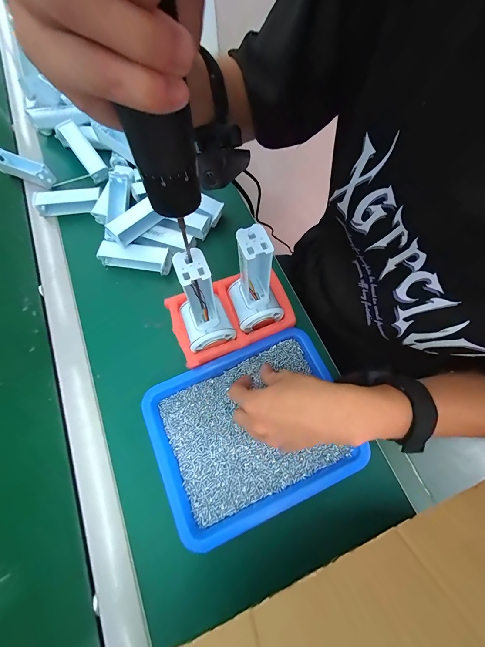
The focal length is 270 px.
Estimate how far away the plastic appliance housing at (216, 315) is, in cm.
28.2
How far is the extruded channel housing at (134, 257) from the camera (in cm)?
40.1
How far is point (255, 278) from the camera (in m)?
0.262
